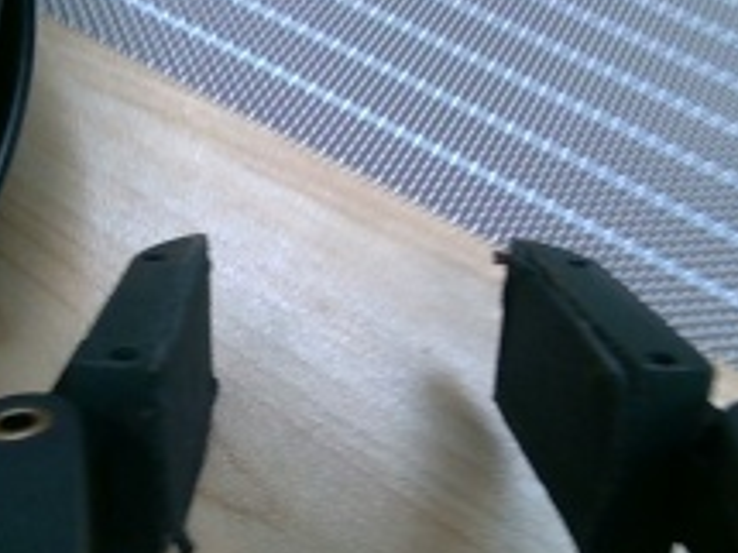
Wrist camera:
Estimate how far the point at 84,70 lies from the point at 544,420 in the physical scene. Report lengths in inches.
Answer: 4.2 inches.
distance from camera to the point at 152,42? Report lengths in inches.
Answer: 5.6 inches.
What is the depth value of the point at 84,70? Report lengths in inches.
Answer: 5.4 inches.
